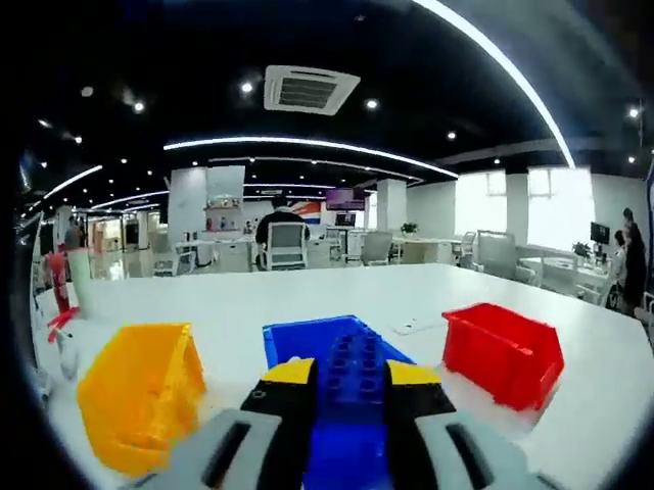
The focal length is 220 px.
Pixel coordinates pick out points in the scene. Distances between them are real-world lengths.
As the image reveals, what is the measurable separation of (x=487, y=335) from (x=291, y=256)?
8.119 ft

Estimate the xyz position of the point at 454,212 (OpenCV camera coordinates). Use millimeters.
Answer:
(2734, -1250, 4658)

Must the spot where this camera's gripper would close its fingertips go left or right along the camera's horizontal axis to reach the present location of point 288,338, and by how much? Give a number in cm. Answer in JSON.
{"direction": "left", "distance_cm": 5.6}

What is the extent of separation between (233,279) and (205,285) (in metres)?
0.112

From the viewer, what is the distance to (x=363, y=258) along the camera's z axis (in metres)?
2.853

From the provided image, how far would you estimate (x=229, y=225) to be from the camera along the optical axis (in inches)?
129.78

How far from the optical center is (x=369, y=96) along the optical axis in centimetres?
224.2

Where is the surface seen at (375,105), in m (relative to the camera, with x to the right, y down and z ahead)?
(0.481, -2.286, 2.468)

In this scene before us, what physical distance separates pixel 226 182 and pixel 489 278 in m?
3.995

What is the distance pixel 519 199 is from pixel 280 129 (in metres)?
4.938

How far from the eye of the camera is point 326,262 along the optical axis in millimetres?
3158

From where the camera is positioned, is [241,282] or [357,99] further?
[357,99]

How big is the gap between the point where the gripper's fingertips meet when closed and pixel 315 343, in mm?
116

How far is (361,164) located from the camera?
487.2cm

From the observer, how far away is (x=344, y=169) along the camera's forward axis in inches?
207.61

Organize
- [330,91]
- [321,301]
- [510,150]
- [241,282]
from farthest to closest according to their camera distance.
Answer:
[510,150] > [330,91] > [241,282] > [321,301]

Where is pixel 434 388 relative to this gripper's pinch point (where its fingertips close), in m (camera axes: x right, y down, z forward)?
(0.040, 0.000, -0.054)

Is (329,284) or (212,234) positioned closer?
(329,284)

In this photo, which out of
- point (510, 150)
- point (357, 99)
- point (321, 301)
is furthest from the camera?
point (510, 150)

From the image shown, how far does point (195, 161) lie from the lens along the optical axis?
3.787 metres

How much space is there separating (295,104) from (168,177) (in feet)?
12.132

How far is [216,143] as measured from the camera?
316.8cm

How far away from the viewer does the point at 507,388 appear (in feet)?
0.505

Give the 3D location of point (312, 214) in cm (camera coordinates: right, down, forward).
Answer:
(-72.8, -119.3, 511.3)

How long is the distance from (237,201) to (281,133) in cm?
146.3

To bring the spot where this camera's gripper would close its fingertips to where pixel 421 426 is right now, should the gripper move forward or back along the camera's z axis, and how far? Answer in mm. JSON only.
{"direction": "back", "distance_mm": 75}

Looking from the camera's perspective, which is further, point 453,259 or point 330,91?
point 453,259
